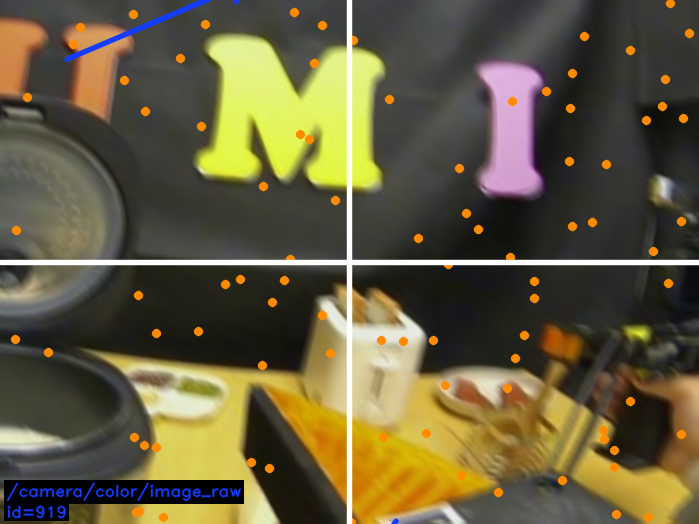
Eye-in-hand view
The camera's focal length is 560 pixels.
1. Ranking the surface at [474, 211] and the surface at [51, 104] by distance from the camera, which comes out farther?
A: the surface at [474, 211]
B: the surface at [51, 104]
A
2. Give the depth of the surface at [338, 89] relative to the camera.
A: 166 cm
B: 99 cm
B
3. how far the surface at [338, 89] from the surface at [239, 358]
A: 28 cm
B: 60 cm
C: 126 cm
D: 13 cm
B
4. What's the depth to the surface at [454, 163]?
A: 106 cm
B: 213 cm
A
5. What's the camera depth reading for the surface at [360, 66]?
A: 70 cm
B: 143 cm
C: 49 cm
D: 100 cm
D
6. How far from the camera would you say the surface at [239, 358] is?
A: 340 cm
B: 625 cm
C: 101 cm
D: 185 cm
C
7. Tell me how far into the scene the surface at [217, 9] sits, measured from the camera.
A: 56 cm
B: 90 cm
B
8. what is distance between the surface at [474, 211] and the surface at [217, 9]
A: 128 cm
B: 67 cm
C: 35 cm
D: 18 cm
B
